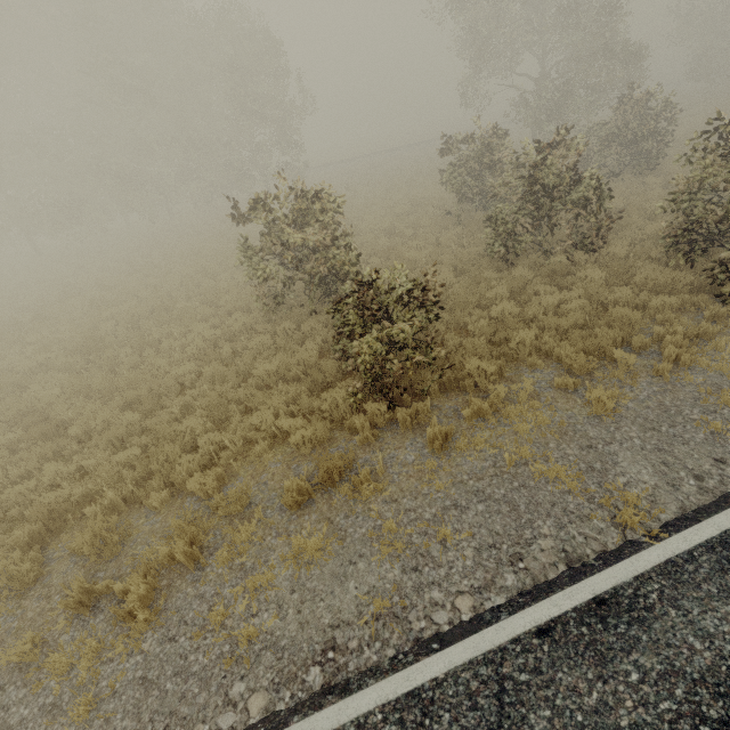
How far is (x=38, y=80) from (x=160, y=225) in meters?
10.1

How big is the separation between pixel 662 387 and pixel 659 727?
4830 mm

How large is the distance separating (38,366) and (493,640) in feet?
47.1

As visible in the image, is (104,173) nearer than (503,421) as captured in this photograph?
No

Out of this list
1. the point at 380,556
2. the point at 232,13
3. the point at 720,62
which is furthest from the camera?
the point at 720,62

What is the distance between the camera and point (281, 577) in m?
4.69

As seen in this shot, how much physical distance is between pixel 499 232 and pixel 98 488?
11232mm

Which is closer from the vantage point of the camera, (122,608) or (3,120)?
(122,608)

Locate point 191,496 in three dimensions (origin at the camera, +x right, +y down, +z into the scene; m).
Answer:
(-2.93, 2.22, 6.16)

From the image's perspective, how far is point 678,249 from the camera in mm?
9258

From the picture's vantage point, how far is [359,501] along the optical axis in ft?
17.7

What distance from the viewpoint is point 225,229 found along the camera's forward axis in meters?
22.7

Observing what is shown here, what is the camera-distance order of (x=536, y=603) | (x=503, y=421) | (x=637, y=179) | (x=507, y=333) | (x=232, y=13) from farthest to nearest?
(x=232, y=13), (x=637, y=179), (x=507, y=333), (x=503, y=421), (x=536, y=603)

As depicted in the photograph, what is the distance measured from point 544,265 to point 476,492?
776 centimetres

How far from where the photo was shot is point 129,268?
20.2 meters

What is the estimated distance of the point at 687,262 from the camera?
8297 millimetres

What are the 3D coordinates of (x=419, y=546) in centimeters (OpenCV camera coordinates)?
(69, 233, 468)

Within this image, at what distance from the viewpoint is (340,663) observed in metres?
3.81

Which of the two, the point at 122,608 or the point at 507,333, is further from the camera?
the point at 507,333

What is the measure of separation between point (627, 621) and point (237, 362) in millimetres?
8534

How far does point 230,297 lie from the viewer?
1277 centimetres

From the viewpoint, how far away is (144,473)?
6.68 m
